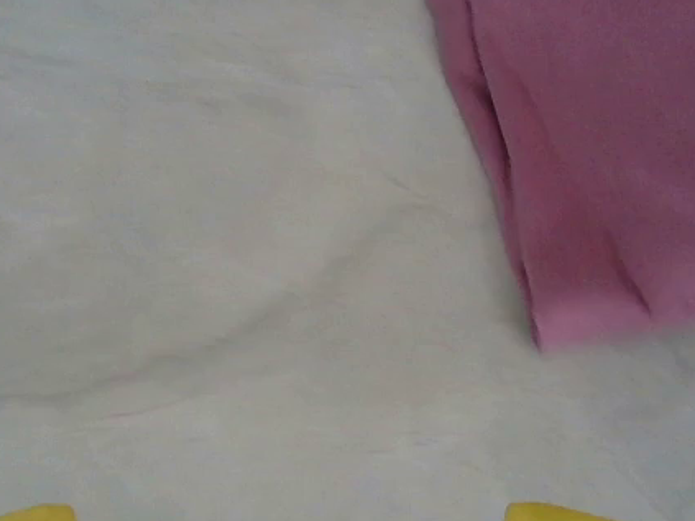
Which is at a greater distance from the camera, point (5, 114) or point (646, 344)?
point (646, 344)
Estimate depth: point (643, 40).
0.297 m
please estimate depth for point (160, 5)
0.294 m
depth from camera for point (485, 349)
0.273 m
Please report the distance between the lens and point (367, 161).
0.294 m
